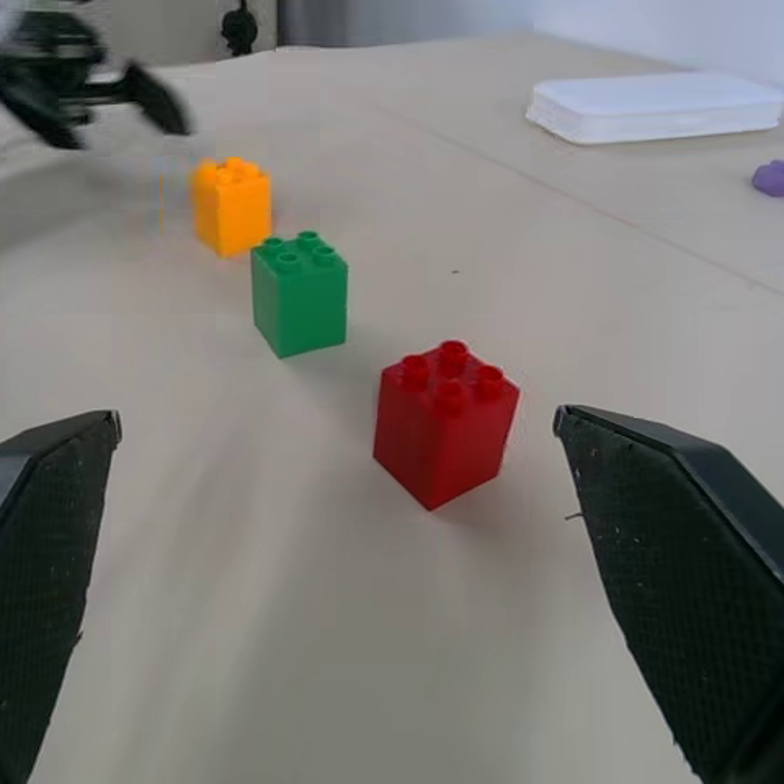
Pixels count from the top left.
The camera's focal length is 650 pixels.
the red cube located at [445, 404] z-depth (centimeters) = 18.2
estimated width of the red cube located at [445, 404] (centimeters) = 4.8
